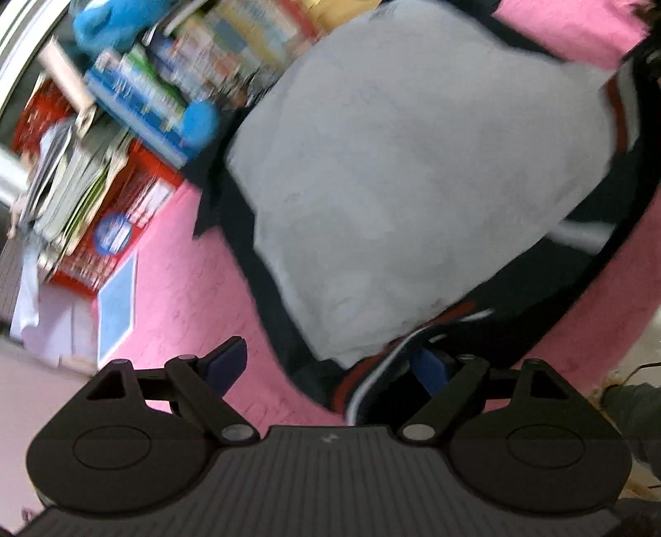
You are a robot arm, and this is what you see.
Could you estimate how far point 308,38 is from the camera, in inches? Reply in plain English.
Depth: 15.3 inches.

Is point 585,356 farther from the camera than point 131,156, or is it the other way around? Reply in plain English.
Point 131,156 is farther.

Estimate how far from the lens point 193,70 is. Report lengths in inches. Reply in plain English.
I'd say 14.5 inches.

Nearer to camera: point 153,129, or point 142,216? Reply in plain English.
Point 153,129 is nearer.

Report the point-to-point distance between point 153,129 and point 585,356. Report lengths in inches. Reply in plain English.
It's about 21.9 inches.

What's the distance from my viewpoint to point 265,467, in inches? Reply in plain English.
About 2.0 inches.

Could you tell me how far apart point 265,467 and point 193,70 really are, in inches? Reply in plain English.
The distance is about 20.4 inches.

